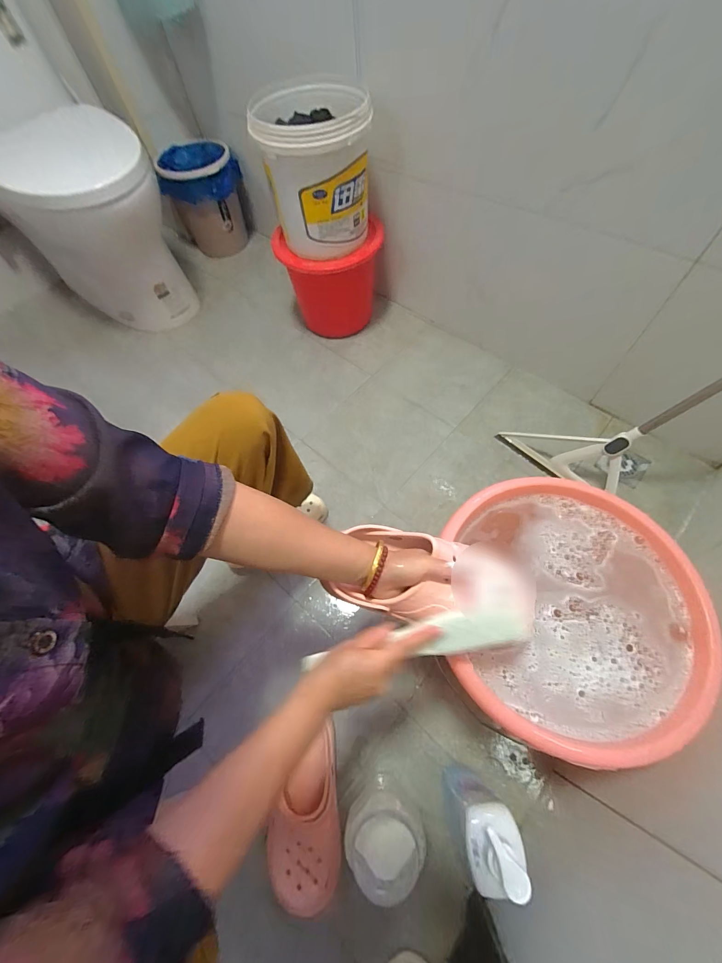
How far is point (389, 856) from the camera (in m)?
0.489
